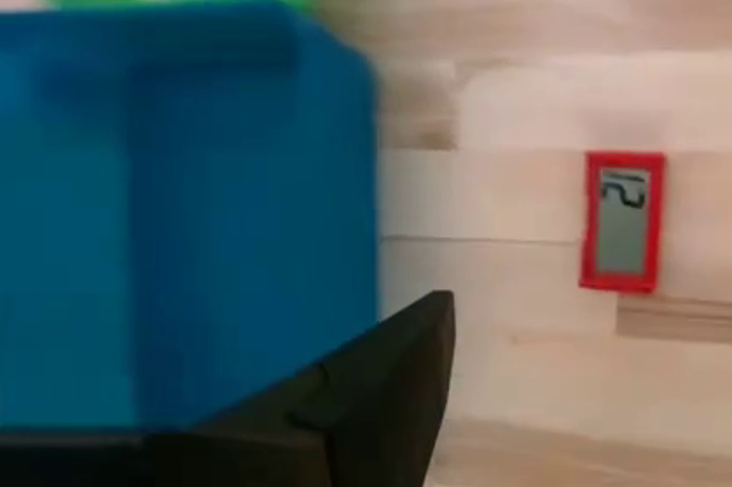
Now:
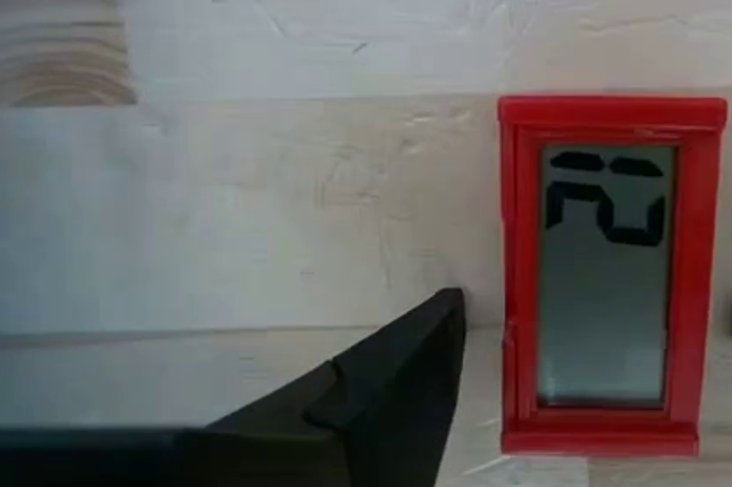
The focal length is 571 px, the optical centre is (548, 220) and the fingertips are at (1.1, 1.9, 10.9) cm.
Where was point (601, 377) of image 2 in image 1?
[621, 263]
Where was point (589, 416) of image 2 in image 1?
[615, 277]
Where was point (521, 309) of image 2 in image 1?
[592, 232]
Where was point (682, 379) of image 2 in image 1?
[650, 266]
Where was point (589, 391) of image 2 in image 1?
[616, 269]
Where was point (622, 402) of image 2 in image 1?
[633, 277]
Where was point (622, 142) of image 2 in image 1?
[629, 168]
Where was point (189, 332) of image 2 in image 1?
[479, 239]
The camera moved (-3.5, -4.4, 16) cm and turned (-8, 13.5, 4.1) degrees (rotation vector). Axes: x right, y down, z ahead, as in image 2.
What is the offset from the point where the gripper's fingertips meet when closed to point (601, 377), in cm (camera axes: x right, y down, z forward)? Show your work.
In image 1: (621, 263)
Lens distortion: small
Without the rotation = (621, 263) rotated by (8, -13.5, -4.1) degrees = (486, 182)
Parallax in y = 182 − 377 = -195 px
Pixels from centre = 182 − 220 = -38 px
Depth = (focal length × move down − pixels from centre × move ahead) / parallax = (571 × (-4.4) − (-38) × 16) / (-195) = (-2512.4 − (-608)) / (-195) = -1904.4 / (-195) = 9.8 cm
Right of the camera = (x − centre x) × depth / focal length = (601 − 548) × 9.8 / 571 = 0.9 cm
Down from the camera = (y − centre y) × depth / focal length = (377 − 220) × 9.8 / 571 = 2.7 cm
From the fingertips = (right, down, depth) − fingertips = (0.9, 2.7, 9.8) − (1.1, 1.9, 10.9) = (-0.2, 0.8, -1.1) cm
Between the fingers? yes
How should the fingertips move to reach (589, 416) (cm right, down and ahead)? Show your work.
In image 1: (615, 277)
Lens distortion: small
Without the rotation = (615, 277) rotated by (8, -13.5, -4.1) degrees = (481, 197)
Parallax in y = 197 − 416 = -219 px
Pixels from centre = 197 − 220 = -23 px
Depth = (focal length × move down − pixels from centre × move ahead) / parallax = (571 × (-4.4) − (-23) × 16) / (-219) = (-2512.4 − (-368)) / (-219) = -2144.4 / (-219) = 9.8 cm
Right of the camera = (x − centre x) × depth / focal length = (589 − 548) × 9.8 / 571 = 0.7 cm
Down from the camera = (y − centre y) × depth / focal length = (416 − 220) × 9.8 / 571 = 3.4 cm
From the fingertips = (right, down, depth) − fingertips = (0.7, 3.4, 9.8) − (1.1, 1.9, 10.9) = (-0.4, 1.5, -1.1) cm
Between the fingers? maybe
